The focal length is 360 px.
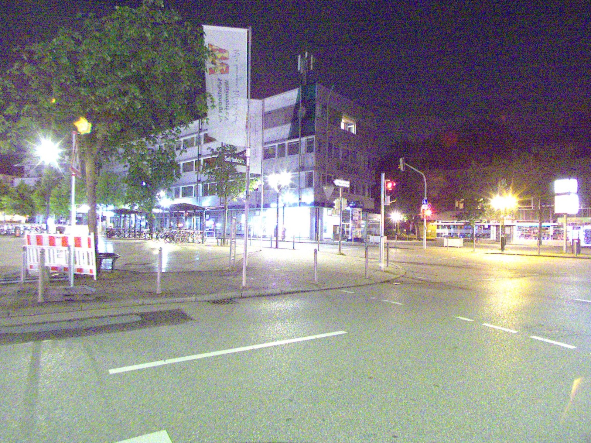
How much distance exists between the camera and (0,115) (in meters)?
7.18

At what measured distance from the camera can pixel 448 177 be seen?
5437cm

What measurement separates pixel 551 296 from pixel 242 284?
6.79 metres

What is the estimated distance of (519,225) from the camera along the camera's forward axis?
49.6 meters

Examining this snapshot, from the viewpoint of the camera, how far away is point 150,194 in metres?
29.5

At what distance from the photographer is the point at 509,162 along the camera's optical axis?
49488 mm

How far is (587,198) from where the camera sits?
133 feet

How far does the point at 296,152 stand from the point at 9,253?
2942cm

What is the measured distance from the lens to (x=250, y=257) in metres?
14.5

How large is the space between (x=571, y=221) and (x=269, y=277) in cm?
4896

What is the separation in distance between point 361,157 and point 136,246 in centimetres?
3486

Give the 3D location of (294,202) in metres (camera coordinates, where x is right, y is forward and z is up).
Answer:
(-0.12, 39.28, 2.02)

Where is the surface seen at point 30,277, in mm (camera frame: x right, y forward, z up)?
(-5926, 7812, -1207)

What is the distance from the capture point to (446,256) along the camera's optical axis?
20071 mm

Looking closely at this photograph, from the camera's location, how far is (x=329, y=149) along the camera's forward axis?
141ft

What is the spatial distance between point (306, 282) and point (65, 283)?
5.36 m

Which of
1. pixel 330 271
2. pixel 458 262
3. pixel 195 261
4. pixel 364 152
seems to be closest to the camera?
pixel 330 271

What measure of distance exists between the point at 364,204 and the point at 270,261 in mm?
34788

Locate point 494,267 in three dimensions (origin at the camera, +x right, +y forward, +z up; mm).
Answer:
(7714, 14576, -1742)

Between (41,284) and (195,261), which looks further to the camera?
(195,261)

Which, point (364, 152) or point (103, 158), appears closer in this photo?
point (103, 158)

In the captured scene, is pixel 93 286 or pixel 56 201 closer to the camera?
pixel 93 286

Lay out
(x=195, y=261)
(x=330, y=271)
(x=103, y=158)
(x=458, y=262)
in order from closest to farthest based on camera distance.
(x=103, y=158), (x=330, y=271), (x=195, y=261), (x=458, y=262)
